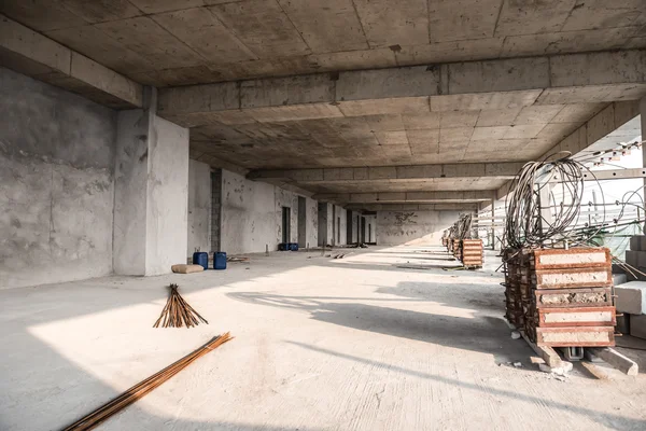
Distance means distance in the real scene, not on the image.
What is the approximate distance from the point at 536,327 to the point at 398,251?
73.3 feet

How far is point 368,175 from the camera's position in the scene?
19000mm

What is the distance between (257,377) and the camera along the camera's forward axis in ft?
10.1

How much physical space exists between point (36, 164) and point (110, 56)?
2610 millimetres

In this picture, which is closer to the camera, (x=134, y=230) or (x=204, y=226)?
(x=134, y=230)

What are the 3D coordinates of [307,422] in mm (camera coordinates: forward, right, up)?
(2383, -95, -1263)

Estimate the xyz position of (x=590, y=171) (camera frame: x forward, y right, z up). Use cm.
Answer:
(496, 340, 55)

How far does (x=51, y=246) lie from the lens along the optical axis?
810 cm

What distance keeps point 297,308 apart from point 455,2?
204 inches

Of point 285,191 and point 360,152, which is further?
point 285,191

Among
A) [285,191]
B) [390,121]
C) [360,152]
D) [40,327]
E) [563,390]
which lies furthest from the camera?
[285,191]

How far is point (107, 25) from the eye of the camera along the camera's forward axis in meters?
6.61

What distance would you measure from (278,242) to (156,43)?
1762 centimetres

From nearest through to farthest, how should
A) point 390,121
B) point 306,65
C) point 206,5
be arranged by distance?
1. point 206,5
2. point 306,65
3. point 390,121

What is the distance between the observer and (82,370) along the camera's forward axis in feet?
10.6

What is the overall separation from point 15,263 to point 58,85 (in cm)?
372

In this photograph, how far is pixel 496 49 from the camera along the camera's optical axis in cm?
739

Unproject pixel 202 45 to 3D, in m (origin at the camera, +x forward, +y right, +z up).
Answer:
(7.36, -2.26, 3.19)

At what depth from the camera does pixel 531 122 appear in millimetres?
11430

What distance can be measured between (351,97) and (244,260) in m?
9.07

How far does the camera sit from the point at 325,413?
2.52 meters

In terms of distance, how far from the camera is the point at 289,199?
26125mm

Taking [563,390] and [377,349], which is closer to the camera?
[563,390]
